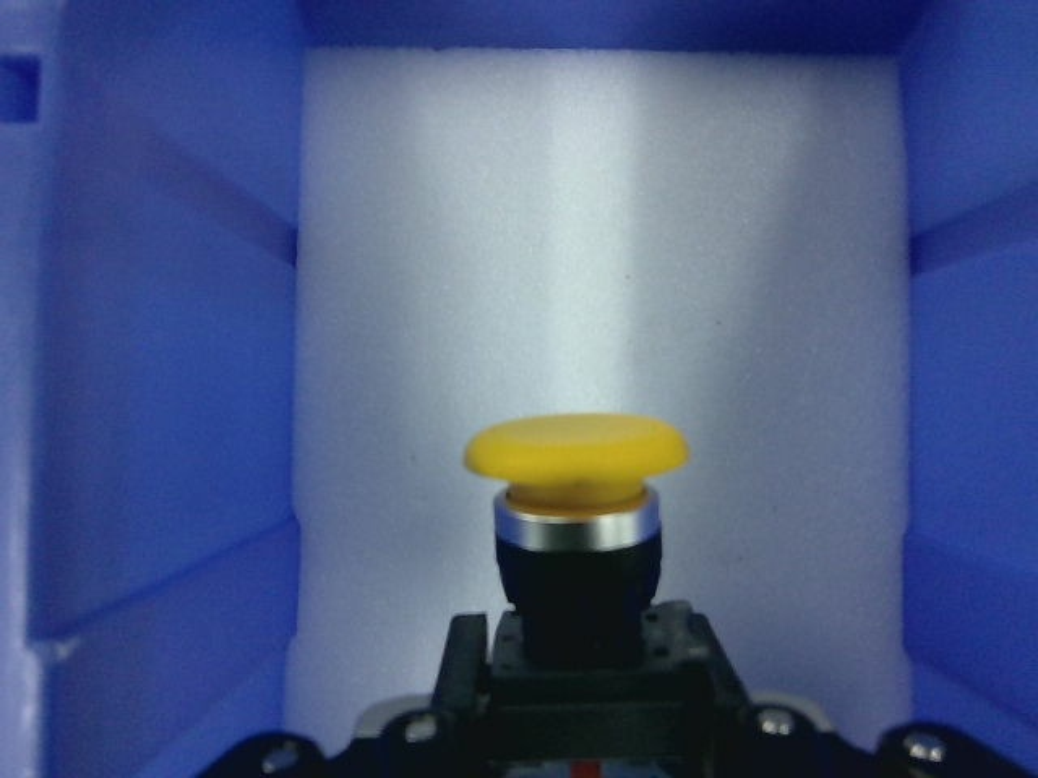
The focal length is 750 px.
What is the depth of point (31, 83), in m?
0.109
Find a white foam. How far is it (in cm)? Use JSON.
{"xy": [600, 245], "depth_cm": 21.6}
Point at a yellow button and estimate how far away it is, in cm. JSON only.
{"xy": [576, 451], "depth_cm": 13.3}
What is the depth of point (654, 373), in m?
0.214
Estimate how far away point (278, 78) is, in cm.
19.5
